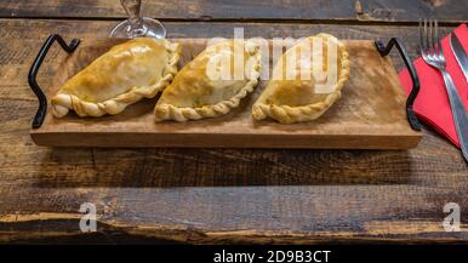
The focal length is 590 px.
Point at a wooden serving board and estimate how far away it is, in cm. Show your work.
Location: (238, 126)
Endpoints: (30, 133), (405, 112)
Span in pixels = sqrt((405 - 30)^2 + (133 - 112)^2) = 376 px
True span: about 34.3 cm
Distance = focal length * true span / span in pixels = 590 * 34.3 / 376 = 53.8 cm
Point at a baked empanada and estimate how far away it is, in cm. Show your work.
Location: (119, 78)
Endpoints: (52, 109), (181, 47)
Span in pixels = sqrt((181 - 52)^2 + (109 - 47)^2) = 143 px
True span: about 13.6 cm
Distance = focal length * true span / span in pixels = 590 * 13.6 / 143 = 56.1 cm
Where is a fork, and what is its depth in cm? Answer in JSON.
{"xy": [452, 93], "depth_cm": 60.1}
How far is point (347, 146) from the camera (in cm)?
54.4
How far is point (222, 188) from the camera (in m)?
0.530
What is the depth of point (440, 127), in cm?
57.6
